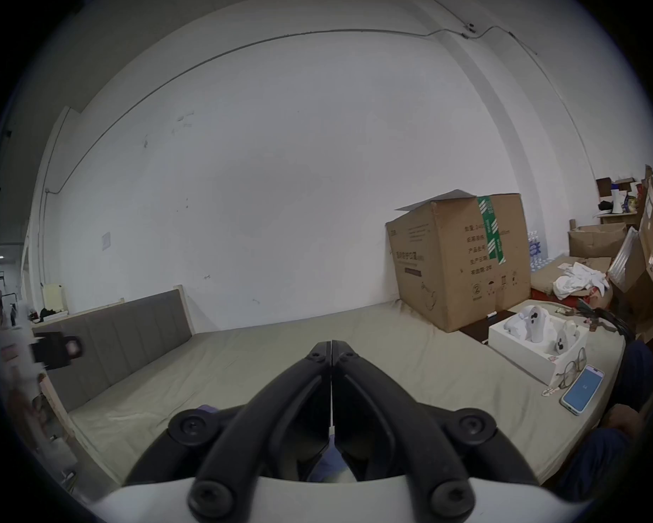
- distance camera to the spot at <327, 130>: 4 feet
- farther from camera (the spot at <384, 122> vs the spot at <505, 260>): the spot at <384, 122>
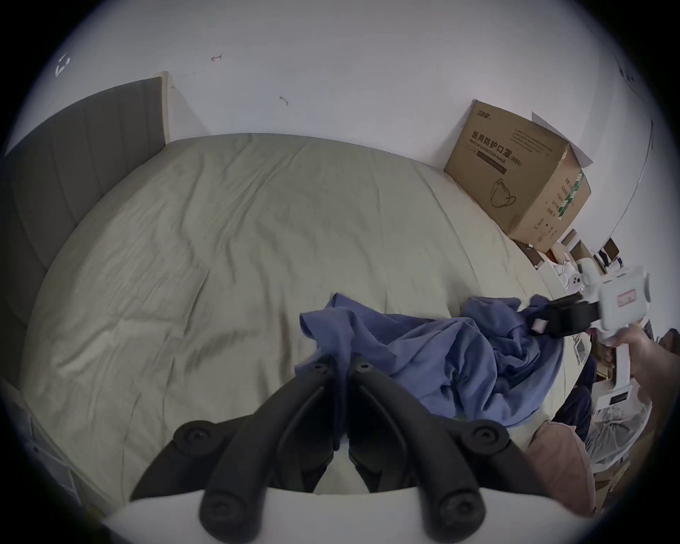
- distance camera to the spot at <474, 300>: 1 foot
- farther from camera (the spot at <187, 136> vs the spot at <435, 279>): the spot at <187, 136>
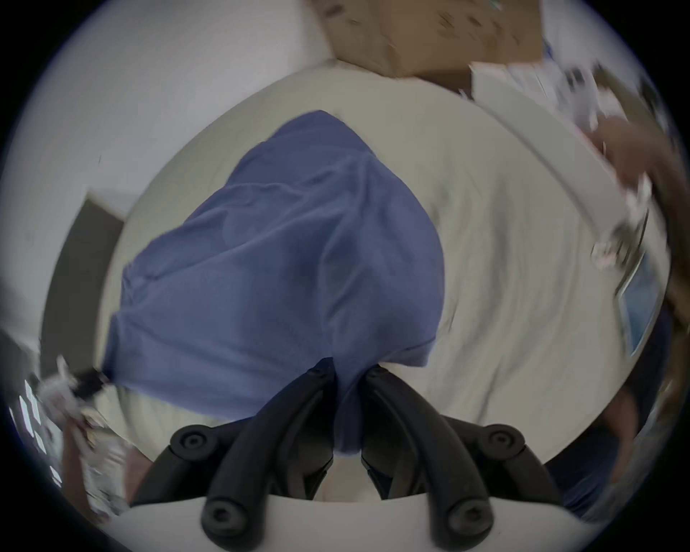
- farther from camera (the spot at <266, 164> vs the spot at <266, 209>): the spot at <266, 164>
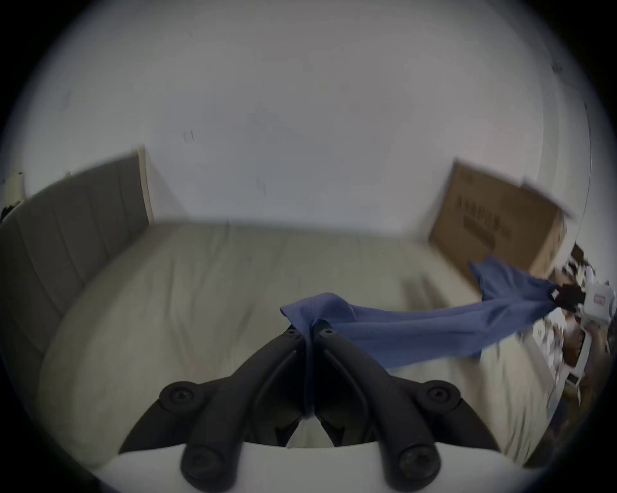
- farther from camera (the spot at <435, 157> vs the spot at <272, 349>): the spot at <435, 157>
